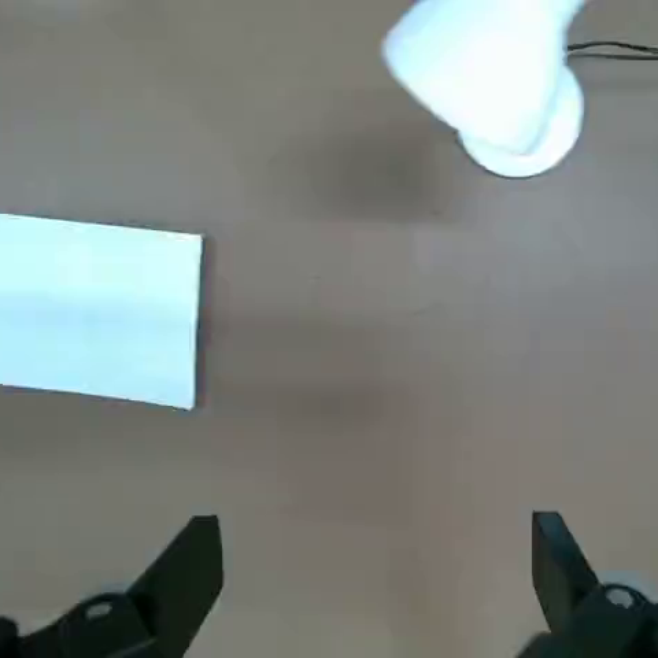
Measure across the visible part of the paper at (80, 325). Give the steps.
Real size ≈ 20.9 cm
Edge pixels: (73, 391), (91, 224)
Size in pixels = √((91 − 73)² + (391 − 224)²) = 168 px
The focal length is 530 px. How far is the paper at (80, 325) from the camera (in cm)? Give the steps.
Distance from the camera = focal length × real size ÷ size in pixels = 530 × 20.9 ÷ 168 = 65.9 cm
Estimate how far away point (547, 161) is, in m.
0.60
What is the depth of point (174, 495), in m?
0.67
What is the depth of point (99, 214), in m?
0.63
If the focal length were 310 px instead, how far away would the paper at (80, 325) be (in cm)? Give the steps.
Distance from the camera = focal length × real size ÷ size in pixels = 310 × 20.9 ÷ 168 = 38.6 cm
